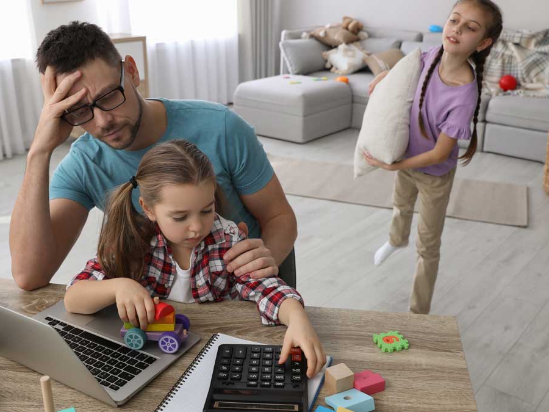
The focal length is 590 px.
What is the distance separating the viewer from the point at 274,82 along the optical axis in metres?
4.63

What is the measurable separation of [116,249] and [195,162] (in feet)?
0.72

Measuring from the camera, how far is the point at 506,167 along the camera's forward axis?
3939 millimetres

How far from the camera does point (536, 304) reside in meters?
2.36

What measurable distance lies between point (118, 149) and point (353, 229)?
192cm

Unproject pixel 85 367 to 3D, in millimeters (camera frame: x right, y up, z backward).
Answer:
(-246, -211, -756)

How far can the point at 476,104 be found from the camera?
1952mm

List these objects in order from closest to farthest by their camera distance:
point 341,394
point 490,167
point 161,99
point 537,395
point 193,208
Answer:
point 341,394 < point 193,208 < point 161,99 < point 537,395 < point 490,167

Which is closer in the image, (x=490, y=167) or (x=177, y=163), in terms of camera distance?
(x=177, y=163)

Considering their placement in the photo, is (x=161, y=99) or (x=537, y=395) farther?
(x=537, y=395)

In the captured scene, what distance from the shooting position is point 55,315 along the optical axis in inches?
40.7

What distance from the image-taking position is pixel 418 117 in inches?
81.3

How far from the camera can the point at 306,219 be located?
10.3 feet

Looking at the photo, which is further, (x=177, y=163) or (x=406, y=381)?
(x=177, y=163)

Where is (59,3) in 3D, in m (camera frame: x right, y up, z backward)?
(-1.56, 1.46, -4.19)

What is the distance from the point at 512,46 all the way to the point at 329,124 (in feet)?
4.77

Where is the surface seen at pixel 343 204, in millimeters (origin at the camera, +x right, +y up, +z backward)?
(395, 11, -3359)

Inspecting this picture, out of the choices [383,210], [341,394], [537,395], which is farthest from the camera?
[383,210]

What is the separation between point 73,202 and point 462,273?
183 cm

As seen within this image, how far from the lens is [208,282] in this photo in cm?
111

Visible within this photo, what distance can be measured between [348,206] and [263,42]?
9.89 ft

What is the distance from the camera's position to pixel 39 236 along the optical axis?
47.0 inches

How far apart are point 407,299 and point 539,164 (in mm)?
2135
